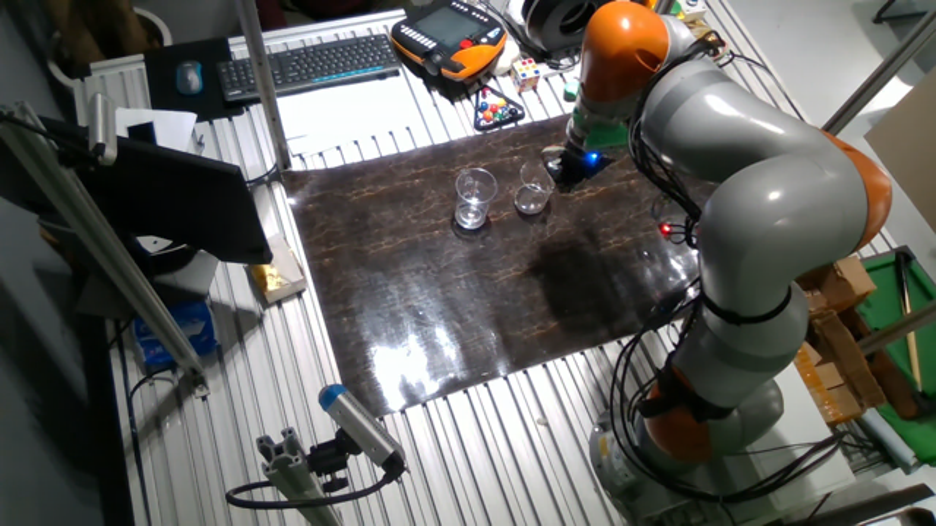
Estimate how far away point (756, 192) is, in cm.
71.3
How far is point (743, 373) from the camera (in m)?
0.86
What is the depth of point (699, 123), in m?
0.83
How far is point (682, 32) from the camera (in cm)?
99.8
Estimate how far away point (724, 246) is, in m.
0.73
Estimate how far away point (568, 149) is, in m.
1.22
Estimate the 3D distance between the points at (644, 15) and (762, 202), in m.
0.39
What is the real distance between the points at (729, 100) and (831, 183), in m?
0.18
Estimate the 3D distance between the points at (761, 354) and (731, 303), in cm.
10.3
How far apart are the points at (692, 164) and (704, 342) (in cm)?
23.9
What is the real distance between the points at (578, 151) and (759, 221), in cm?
53.0
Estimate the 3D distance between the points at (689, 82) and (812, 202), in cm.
24.2
